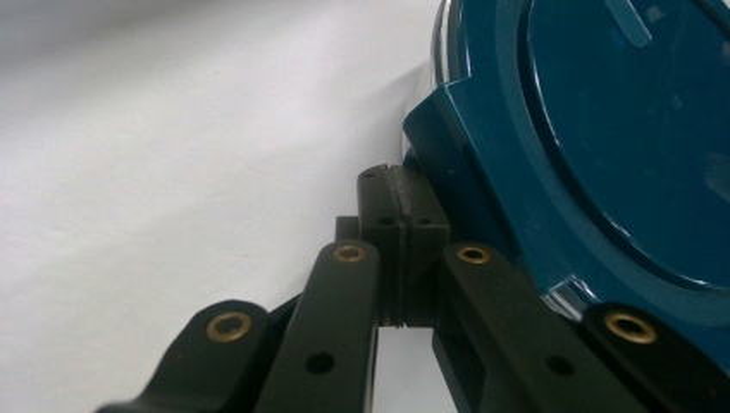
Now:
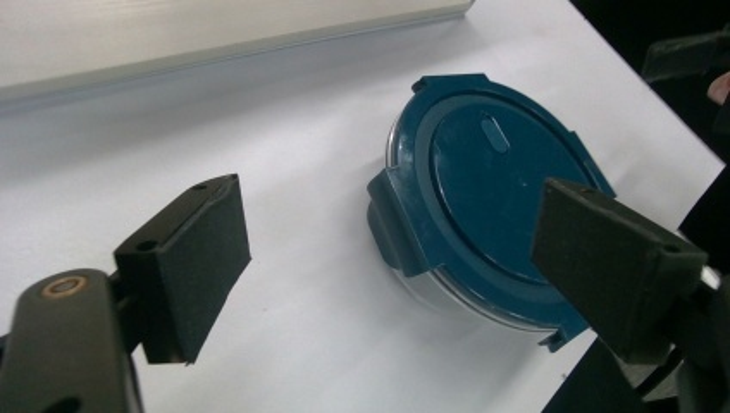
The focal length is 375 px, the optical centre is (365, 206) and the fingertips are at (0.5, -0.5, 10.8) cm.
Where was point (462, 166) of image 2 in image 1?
[578, 68]
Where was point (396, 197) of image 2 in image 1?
[470, 143]
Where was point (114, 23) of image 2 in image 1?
out of view
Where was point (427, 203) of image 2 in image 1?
[527, 152]
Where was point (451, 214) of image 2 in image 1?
[571, 166]
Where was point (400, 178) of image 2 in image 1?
[473, 103]
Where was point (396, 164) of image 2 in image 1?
[464, 75]
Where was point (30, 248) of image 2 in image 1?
out of view
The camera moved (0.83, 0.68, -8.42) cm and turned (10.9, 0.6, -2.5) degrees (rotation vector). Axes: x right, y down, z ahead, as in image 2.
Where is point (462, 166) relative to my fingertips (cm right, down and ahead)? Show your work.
In image 1: (578, 68)
Lens distortion: small
With the camera's turn undone = (578, 68) rotated by (-10.9, -0.6, 2.5) degrees = (567, 154)
Disparity in x = 567 - 462 = 105 px
Pixels from centre = 567 - 365 = 202 px
Depth = (focal length * move right - pixels from centre * move ahead) / disparity = (375 * 0.83 - 202 * (-8.42)) / 105 = (311.25 - (-1700.84)) / 105 = 2012.09 / 105 = 19.2 cm
Right of the camera = (x - centre x) * depth / focal length = (462 - 365) * 19.2 / 375 = 5.0 cm
Down from the camera = (y - centre y) * depth / focal length = (166 - 206) * 19.2 / 375 = -2.0 cm
Offset = (right, down, depth) - fingertips = (5.0, -2.0, 19.2) - (0.5, -0.5, 10.8) = (4.5, -1.5, 8.4) cm
Would closing now pinch that exact spot? no
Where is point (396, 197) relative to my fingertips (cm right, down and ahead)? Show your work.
In image 1: (470, 143)
Lens distortion: small
With the camera's turn undone = (470, 143) rotated by (-10.9, -0.6, 2.5) degrees = (466, 219)
Disparity in x = 466 - 396 = 70 px
Pixels from centre = 466 - 365 = 101 px
Depth = (focal length * move right - pixels from centre * move ahead) / disparity = (375 * 0.83 - 101 * (-8.42)) / 70 = (311.25 - (-850.42)) / 70 = 1161.67 / 70 = 16.6 cm
Right of the camera = (x - centre x) * depth / focal length = (396 - 365) * 16.6 / 375 = 1.4 cm
Down from the camera = (y - centre y) * depth / focal length = (197 - 206) * 16.6 / 375 = -0.4 cm
Offset = (right, down, depth) - fingertips = (1.4, -0.4, 16.6) - (0.5, -0.5, 10.8) = (0.9, 0.1, 5.8) cm
Would closing now pinch that exact spot? no
